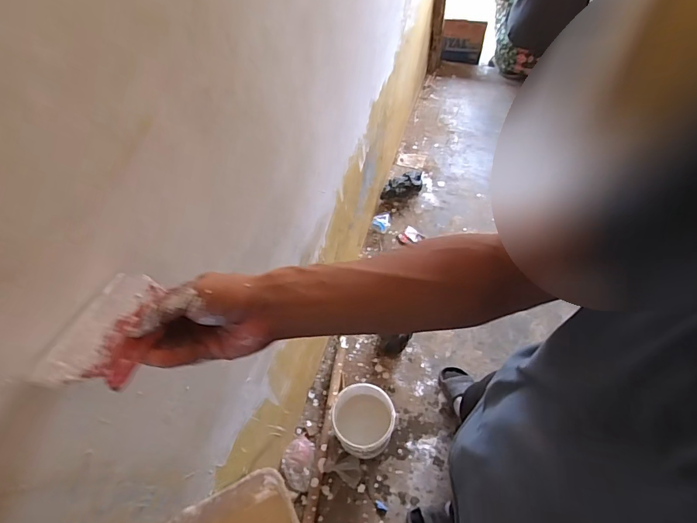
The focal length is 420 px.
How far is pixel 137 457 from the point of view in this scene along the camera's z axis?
0.551 meters

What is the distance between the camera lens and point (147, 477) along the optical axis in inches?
23.08

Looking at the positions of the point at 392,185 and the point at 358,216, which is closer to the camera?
the point at 358,216

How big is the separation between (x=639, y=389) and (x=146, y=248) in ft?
1.537

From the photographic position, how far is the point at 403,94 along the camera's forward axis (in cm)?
209.0

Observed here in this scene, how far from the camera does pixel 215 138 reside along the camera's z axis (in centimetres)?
54.7

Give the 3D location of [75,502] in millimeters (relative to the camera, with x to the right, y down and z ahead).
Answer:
(-299, 264, 456)

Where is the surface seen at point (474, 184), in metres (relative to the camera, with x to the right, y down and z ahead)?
(0.562, -0.343, 1.853)

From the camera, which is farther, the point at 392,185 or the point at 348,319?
the point at 392,185

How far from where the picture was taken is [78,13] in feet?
1.057

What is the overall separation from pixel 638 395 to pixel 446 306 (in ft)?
0.552

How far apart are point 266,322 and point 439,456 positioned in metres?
1.111

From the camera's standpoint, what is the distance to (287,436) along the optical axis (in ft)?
4.366

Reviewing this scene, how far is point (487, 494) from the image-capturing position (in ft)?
1.440

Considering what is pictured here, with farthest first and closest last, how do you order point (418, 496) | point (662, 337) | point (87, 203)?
point (418, 496)
point (87, 203)
point (662, 337)

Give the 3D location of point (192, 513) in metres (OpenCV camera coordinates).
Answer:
(-0.143, 0.230, 0.379)

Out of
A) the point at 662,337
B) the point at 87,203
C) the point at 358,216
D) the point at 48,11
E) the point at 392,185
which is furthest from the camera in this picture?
the point at 392,185

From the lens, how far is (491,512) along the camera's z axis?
16.68 inches

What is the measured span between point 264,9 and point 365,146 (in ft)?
2.538

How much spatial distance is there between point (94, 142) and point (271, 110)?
362 millimetres

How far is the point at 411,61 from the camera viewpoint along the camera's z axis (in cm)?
195.3

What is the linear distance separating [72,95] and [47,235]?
0.385 ft

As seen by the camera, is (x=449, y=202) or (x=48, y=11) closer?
(x=48, y=11)
